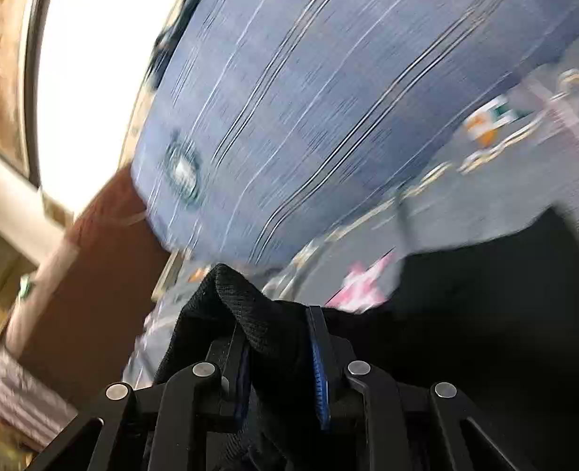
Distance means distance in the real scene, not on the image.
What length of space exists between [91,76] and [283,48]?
819mm

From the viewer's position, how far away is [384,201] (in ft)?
1.284

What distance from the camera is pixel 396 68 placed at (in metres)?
0.301

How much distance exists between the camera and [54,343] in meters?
0.512

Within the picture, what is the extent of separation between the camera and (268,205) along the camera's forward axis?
0.509m

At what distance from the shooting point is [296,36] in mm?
333

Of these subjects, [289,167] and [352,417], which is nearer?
[352,417]

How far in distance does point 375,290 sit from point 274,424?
0.708 ft

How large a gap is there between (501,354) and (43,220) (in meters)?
2.263

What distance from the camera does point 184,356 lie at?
115mm

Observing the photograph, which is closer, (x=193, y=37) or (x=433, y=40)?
(x=433, y=40)

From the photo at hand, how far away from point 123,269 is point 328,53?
747 mm

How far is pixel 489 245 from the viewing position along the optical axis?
0.175 m

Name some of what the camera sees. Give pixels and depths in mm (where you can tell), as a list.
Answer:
- brown headboard (92, 290): 645 mm
- pants (257, 314): 101 mm
- blue striped blanket (342, 78): 340 mm
- fabric (507, 314)
- bright window (97, 31)

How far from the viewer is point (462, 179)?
25.3 cm

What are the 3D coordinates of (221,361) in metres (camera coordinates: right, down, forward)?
(-0.022, 0.042, 0.088)

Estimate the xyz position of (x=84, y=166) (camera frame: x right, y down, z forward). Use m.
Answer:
(-0.917, -0.314, 1.039)

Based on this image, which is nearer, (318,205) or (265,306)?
(265,306)
